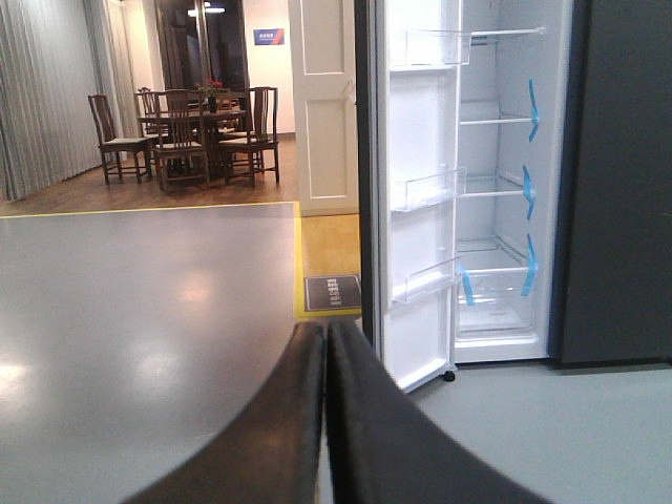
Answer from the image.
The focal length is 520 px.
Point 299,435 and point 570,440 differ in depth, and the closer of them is point 299,435.
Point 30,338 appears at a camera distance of 227 centimeters.
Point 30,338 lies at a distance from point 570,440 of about 212 centimeters.
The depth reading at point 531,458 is 140 centimeters.
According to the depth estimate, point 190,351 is 207 centimeters from the camera.
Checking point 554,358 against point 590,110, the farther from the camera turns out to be point 554,358.
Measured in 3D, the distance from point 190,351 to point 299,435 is 212 centimeters.
